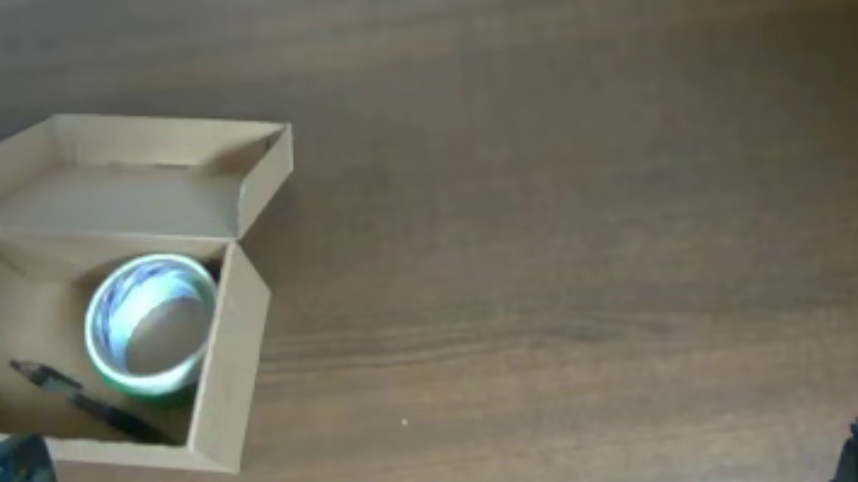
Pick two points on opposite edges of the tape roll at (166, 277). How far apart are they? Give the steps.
Physical span ≈ 9.3 cm
Opposite edges: (150, 255), (150, 396)
Span in the image = 396 - 255 = 141 px
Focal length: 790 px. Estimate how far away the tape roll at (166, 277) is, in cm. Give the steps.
Depth = focal length × physical span / span in the image = 790 × 9.3 / 141 = 52.1 cm
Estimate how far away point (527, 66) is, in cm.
68.7
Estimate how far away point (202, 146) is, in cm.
64.2
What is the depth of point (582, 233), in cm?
61.2
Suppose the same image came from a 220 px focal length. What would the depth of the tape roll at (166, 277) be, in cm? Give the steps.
Depth = focal length × physical span / span in the image = 220 × 9.3 / 141 = 14.5 cm
